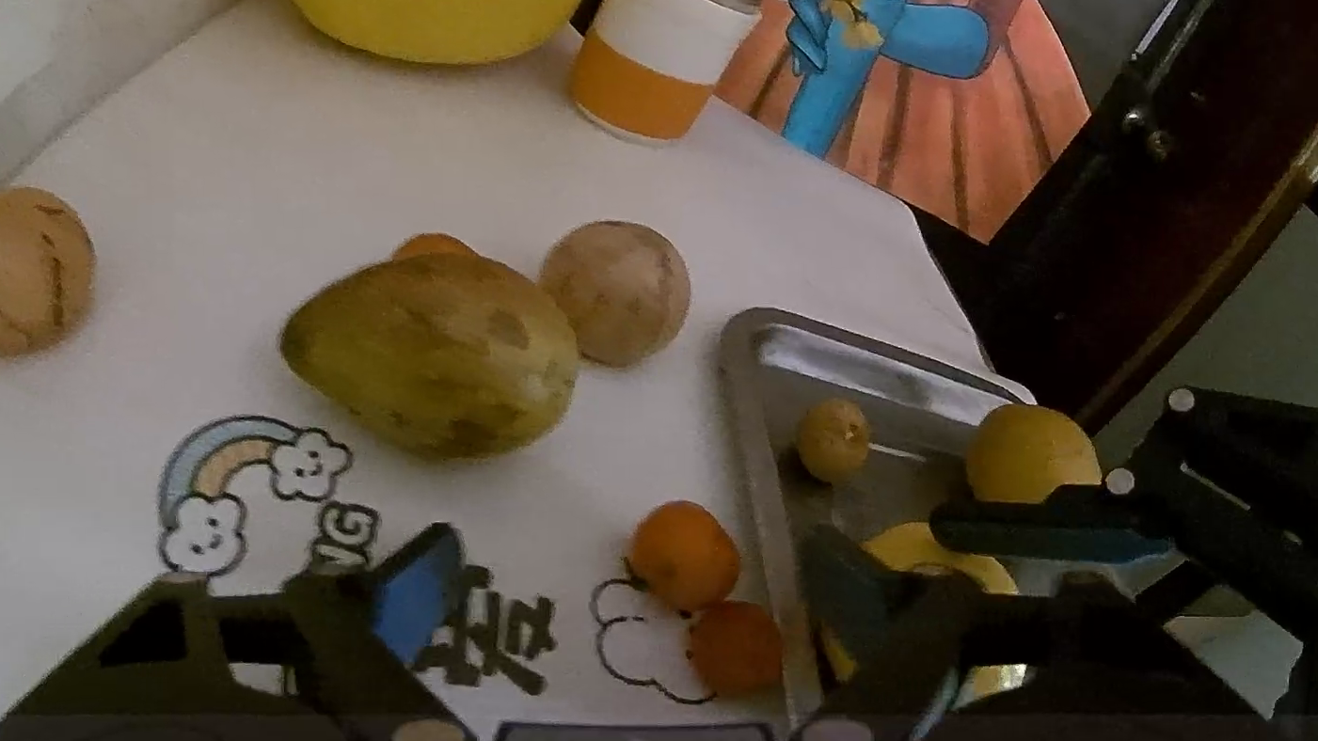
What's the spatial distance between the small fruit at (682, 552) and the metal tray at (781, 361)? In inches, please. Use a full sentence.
In the real scene, the small fruit at (682, 552) and the metal tray at (781, 361) are separated by 5.2 in, point to point.
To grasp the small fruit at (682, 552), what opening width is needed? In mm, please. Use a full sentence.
The real-world width of the small fruit at (682, 552) is close to 29 mm.
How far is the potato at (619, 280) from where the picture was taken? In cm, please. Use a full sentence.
The potato at (619, 280) is at a depth of 21.8 cm.
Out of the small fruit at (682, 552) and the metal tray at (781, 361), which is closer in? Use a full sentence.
Looking at the small fruit at (682, 552) and the metal tray at (781, 361), what sits nearer the lens is the small fruit.
